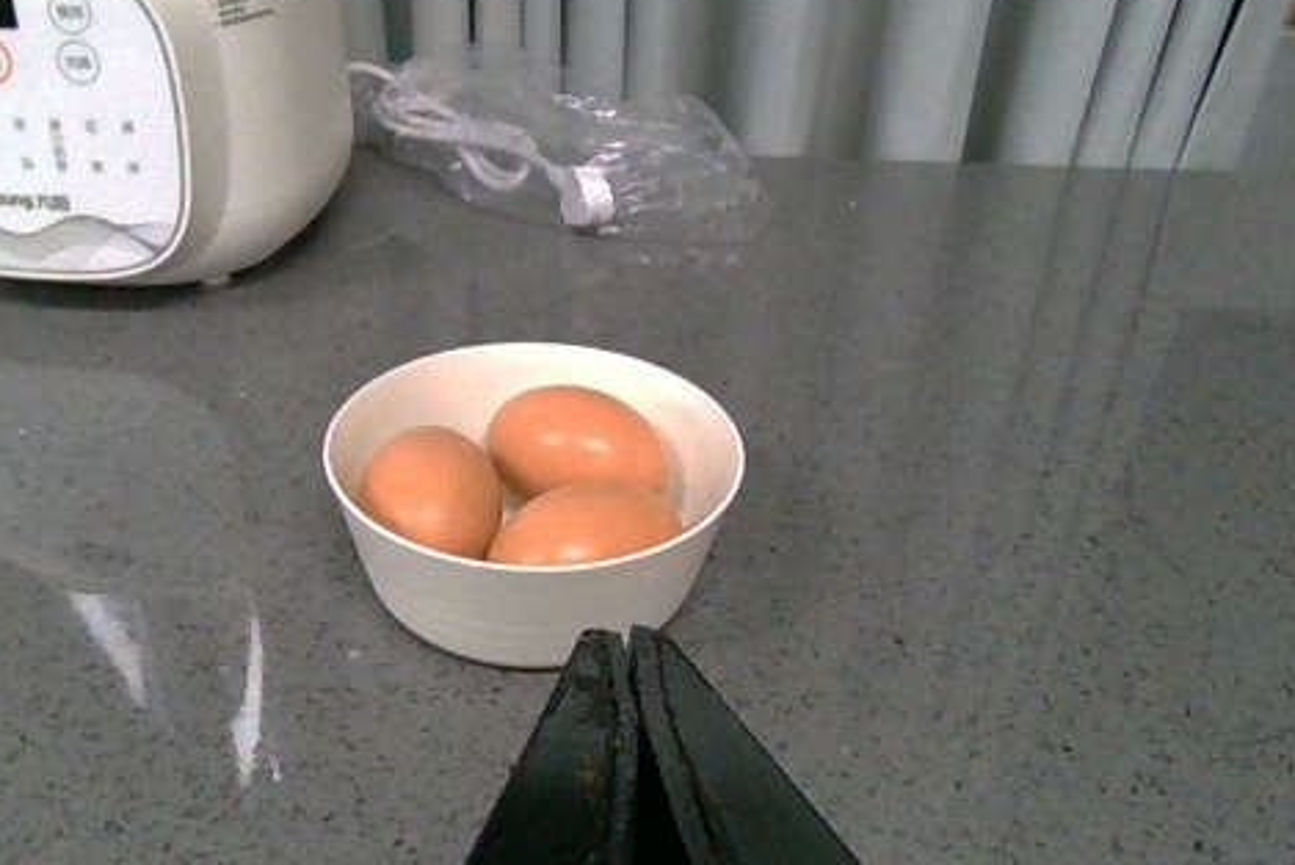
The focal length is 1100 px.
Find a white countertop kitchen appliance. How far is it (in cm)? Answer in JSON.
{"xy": [84, 53], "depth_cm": 42.3}
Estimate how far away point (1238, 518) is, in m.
0.367
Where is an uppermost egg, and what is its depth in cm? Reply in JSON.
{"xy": [556, 435], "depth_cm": 33.4}
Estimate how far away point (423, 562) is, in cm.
27.3
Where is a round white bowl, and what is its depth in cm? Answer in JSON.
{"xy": [495, 614], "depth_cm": 27.8}
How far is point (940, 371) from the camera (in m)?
0.454
